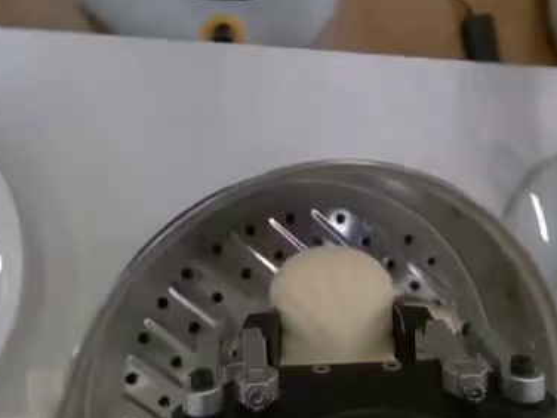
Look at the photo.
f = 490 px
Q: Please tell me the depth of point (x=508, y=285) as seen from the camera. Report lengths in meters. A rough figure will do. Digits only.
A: 0.32
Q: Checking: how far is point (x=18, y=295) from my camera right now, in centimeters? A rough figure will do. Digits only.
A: 40
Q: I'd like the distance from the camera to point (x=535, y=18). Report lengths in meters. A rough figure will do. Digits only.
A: 1.41
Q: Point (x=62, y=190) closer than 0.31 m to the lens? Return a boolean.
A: false
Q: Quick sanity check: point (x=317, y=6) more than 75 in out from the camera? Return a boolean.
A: false
